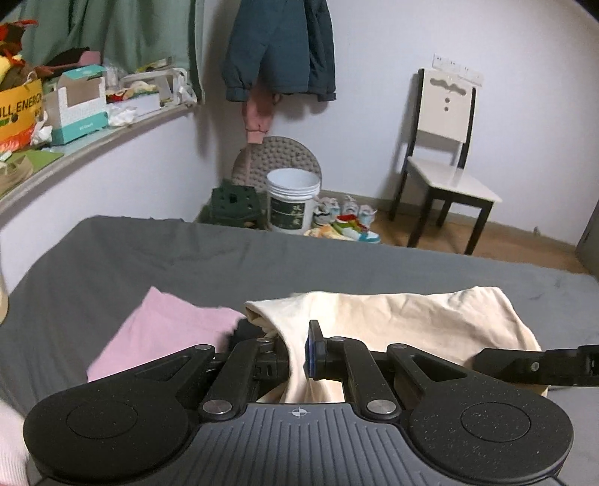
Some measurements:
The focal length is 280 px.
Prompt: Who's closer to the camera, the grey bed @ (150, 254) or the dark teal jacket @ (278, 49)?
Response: The grey bed

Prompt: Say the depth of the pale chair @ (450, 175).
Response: 1.211 m

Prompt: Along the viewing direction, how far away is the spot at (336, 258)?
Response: 0.467 m

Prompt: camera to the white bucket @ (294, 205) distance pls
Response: 1.232 m

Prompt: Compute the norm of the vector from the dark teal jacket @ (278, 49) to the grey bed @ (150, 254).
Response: 0.861 m

